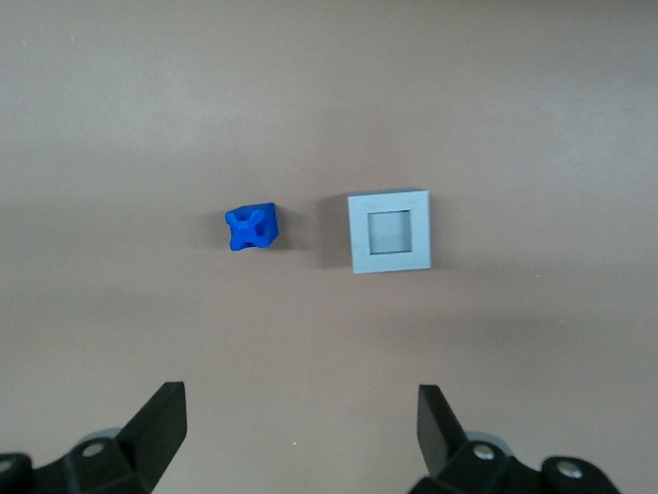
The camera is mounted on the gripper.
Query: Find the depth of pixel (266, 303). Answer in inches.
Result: about 21.6 inches
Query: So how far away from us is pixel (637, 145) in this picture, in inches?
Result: about 20.0 inches
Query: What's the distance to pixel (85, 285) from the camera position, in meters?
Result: about 0.542 meters
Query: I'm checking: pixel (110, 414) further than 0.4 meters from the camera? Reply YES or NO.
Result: YES
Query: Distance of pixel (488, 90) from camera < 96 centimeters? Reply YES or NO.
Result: YES
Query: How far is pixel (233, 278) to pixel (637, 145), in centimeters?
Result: about 55.9 centimeters
